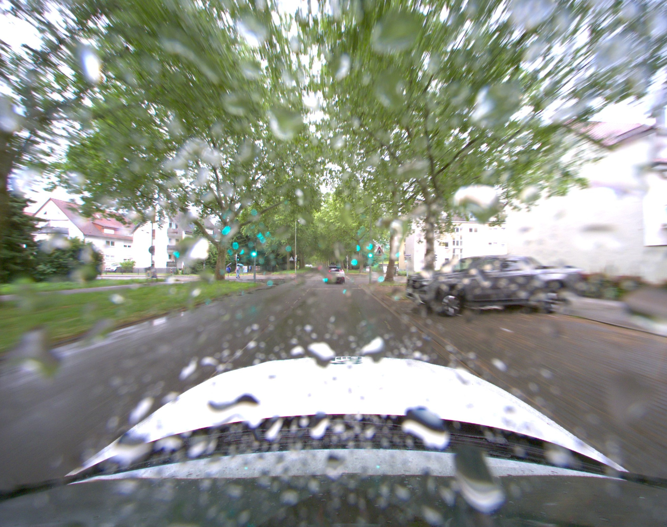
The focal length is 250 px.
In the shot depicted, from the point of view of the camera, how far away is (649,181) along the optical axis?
14.0 metres

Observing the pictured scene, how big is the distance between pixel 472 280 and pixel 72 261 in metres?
30.3

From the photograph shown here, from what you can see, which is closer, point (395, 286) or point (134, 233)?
point (395, 286)

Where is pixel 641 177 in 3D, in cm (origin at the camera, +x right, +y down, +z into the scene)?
(1714, -470, 1410)

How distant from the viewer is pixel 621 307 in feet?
25.9

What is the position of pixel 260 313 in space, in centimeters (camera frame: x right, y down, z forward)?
(-252, 164, 805)

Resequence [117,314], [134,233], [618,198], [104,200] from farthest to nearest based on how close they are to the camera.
[134,233] > [104,200] > [618,198] > [117,314]

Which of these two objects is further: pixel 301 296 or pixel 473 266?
pixel 301 296

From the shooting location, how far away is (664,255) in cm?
1316

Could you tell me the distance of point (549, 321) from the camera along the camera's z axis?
21.4 ft

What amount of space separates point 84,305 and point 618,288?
19.6 meters

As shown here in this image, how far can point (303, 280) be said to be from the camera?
25605mm

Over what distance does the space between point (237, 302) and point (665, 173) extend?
23.6 meters

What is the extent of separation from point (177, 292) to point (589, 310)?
1657 centimetres

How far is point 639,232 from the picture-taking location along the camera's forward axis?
14205mm

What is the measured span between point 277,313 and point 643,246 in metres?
20.2

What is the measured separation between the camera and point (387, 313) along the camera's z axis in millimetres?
7906

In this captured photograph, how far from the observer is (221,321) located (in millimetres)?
6946

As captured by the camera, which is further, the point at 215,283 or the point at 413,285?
the point at 215,283

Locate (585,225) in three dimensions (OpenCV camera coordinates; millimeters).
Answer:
(16857, -2483, 17039)

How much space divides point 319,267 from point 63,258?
21.4 m

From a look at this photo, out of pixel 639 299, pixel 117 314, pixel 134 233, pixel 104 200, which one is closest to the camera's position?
pixel 117 314

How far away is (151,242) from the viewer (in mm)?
43877
